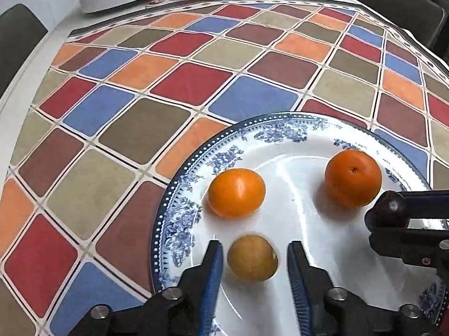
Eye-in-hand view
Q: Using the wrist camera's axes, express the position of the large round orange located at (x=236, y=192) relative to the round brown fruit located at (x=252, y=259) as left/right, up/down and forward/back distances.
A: 1 cm left; 3 cm up; 3 cm forward
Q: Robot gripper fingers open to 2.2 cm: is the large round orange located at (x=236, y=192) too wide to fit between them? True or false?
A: true
